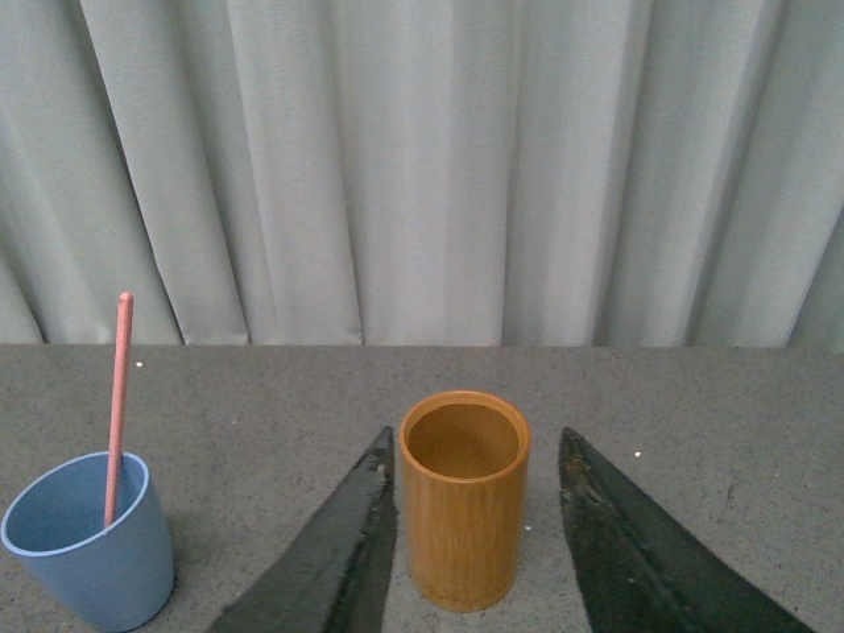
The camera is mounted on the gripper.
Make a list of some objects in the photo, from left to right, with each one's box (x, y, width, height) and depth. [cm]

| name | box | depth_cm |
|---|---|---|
| gray curtain | [0, 0, 844, 351] | 52.0 |
| blue cup | [1, 452, 173, 181] | 31.6 |
| pink stick | [104, 293, 29, 235] | 32.5 |
| orange cylindrical cup | [400, 390, 130, 222] | 36.6 |

